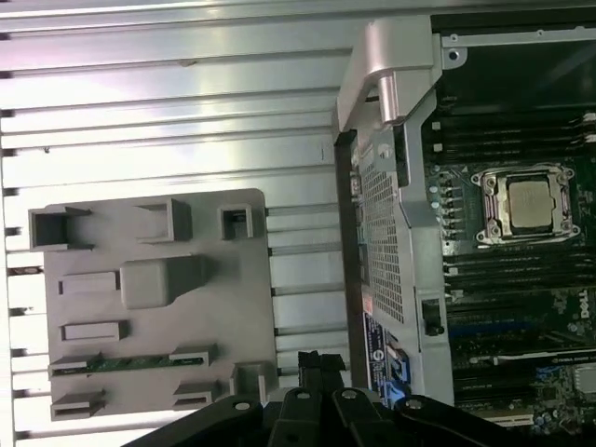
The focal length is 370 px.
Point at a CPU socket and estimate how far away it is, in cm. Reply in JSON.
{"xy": [526, 199], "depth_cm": 34.8}
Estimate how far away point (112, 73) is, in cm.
37.1
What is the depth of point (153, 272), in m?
0.220
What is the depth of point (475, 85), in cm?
28.0
